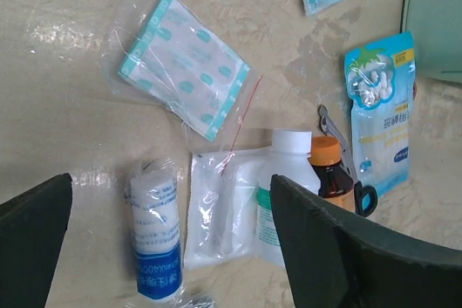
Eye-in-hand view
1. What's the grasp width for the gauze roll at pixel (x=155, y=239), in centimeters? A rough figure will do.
Probably around 3 centimeters.
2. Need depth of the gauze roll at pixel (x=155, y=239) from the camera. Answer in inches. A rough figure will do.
The depth is 8 inches.
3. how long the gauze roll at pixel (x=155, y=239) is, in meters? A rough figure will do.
About 0.09 meters.
